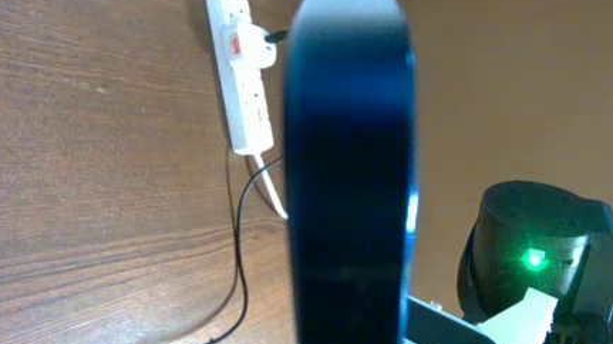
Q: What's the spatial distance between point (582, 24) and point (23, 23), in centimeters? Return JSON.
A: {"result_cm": 80.7}
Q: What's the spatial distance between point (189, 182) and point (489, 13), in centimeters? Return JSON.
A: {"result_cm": 65.5}
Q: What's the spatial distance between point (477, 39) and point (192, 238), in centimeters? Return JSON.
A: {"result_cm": 65.4}
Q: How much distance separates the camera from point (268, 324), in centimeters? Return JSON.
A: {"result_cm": 57.2}
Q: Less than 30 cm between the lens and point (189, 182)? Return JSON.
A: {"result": false}
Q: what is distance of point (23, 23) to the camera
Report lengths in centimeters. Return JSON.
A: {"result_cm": 37.9}
